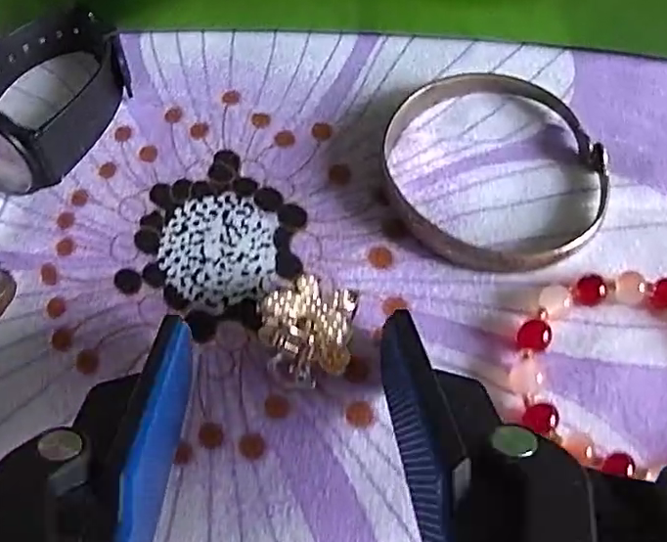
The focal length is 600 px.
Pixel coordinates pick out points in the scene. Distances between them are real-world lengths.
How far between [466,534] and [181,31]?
184 mm

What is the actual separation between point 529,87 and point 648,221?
0.167 ft

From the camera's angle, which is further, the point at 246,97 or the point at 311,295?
the point at 246,97

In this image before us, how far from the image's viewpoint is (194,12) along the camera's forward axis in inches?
7.27

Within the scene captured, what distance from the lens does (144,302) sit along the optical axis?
5.79 inches

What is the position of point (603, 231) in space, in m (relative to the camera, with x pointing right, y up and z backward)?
(0.068, 0.008, -0.141)

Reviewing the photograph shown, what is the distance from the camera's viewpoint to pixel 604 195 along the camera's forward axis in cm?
14.1

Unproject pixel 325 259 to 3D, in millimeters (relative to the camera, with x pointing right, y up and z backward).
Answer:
(-2, 3, -147)

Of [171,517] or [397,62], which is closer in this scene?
[171,517]

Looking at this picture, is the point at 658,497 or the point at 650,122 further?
the point at 650,122

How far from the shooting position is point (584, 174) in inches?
5.89

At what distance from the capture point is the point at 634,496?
0.08m

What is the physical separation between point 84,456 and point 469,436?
0.06 m

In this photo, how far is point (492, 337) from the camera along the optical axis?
13.3cm

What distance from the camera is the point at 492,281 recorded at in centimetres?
13.9

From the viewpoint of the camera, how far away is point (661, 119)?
0.504ft

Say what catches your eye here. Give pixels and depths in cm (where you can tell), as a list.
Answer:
- small gold ornament (307, 324): 13.0 cm
- silver bangle (496, 175)
- red-and-pink bead bracelet (643, 373)

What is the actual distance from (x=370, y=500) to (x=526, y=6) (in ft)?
0.46
